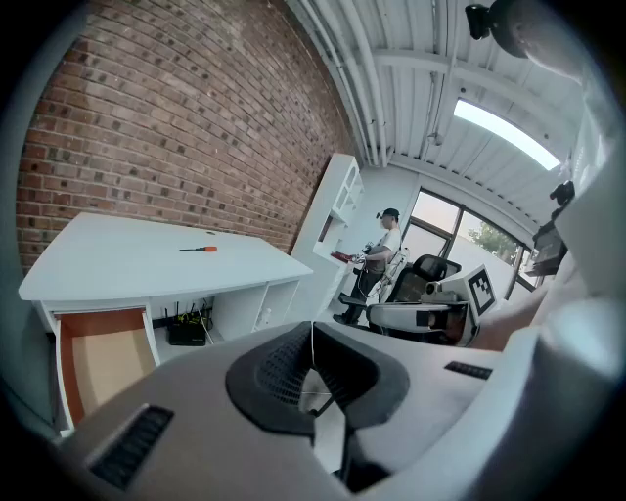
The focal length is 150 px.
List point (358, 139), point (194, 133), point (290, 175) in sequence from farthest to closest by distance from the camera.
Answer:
point (358, 139) > point (290, 175) > point (194, 133)

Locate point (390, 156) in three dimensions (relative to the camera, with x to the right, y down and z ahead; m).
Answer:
(1.477, -1.760, 2.281)

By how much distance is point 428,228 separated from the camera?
2397mm

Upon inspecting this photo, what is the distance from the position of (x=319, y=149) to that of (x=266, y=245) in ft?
3.901

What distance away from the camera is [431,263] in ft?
2.906

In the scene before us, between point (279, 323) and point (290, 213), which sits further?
point (290, 213)

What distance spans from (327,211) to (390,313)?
4.939 ft

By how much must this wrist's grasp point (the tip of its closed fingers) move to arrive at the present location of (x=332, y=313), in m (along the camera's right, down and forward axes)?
(0.295, 0.857, 1.924)

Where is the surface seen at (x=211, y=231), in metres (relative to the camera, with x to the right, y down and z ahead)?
(-0.652, -0.127, 0.864)

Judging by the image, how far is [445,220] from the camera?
225.8cm

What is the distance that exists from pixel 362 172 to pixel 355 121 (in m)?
1.108

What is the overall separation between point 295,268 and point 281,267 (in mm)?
119

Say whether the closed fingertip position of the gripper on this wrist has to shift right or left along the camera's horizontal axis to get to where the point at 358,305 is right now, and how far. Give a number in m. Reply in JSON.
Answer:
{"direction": "right", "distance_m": 0.330}

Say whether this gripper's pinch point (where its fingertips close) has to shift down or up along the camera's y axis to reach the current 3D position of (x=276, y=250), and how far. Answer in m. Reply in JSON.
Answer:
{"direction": "up", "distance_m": 0.051}

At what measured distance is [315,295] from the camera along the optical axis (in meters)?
1.595

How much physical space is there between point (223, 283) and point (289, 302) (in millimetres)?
663

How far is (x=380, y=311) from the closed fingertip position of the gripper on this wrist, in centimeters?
9.6

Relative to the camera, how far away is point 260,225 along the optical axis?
125.8 centimetres

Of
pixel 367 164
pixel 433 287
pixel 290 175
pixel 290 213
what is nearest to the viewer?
pixel 433 287

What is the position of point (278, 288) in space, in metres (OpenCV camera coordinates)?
(-0.239, 0.273, 1.046)

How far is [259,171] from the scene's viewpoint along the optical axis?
1.010 m

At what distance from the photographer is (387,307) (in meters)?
0.163

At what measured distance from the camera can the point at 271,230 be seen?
1398 mm

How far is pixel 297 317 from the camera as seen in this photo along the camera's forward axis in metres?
1.671

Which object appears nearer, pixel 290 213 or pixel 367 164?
pixel 290 213

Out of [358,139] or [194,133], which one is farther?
[358,139]

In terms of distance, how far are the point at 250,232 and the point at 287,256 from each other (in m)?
0.417
